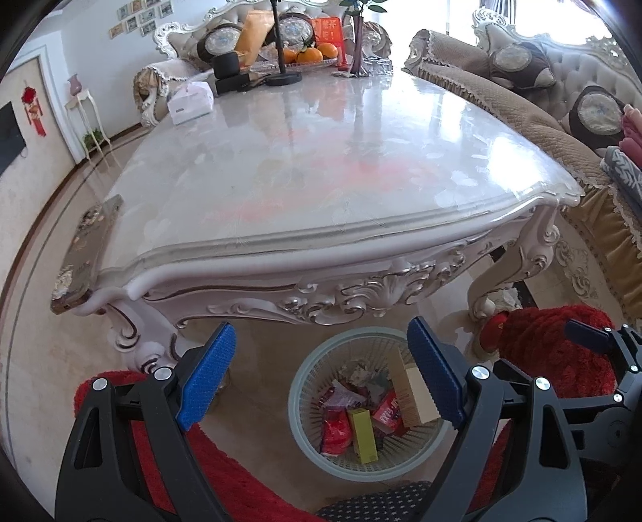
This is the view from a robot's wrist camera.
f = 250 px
Query: In this picture, how far from the camera is the spot at (213, 347), in centimeters? Digits only.
Result: 8.9
Query: Which one's nearer, the spot at (131, 165) or the spot at (336, 245)?
Result: spot at (336, 245)
Query: I want to know how far the spot at (131, 165) is from the spot at (213, 347). In centimeters, please. Digits only.
Result: 38.9
Query: the camera and the spot at (395, 419) more than 20 cm apart?
Result: Yes.
Query: Depth of the spot at (288, 317) from the viewer, in centimeters? Digits only.
Result: 30.1
Query: Judging from the image, how far is the spot at (395, 419) from the spot at (288, 317), in centimeters? Digits only.
Result: 23.7
